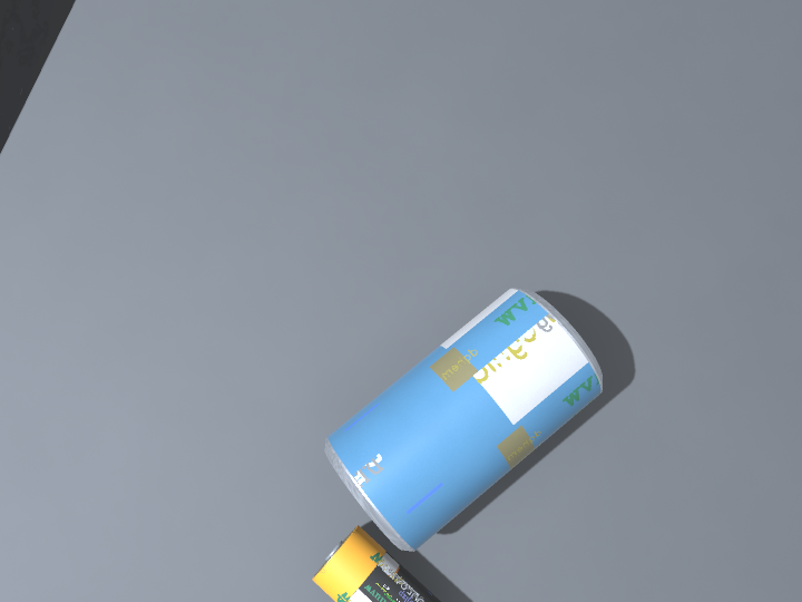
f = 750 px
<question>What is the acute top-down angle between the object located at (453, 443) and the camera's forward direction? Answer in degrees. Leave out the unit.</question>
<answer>52</answer>
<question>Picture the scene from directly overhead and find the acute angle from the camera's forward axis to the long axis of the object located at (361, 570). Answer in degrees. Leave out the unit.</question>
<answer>48</answer>
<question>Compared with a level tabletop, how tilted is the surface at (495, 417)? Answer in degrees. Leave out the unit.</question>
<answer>14</answer>
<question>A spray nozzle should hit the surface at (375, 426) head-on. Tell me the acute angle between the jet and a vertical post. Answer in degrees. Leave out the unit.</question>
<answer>42</answer>
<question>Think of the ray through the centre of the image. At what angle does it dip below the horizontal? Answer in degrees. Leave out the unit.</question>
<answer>80</answer>
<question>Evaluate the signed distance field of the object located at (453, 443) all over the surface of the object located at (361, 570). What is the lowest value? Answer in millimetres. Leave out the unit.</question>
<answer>8</answer>
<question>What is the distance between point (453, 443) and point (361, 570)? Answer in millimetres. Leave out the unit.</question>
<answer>79</answer>
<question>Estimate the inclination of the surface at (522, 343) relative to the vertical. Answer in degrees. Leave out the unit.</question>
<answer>75</answer>
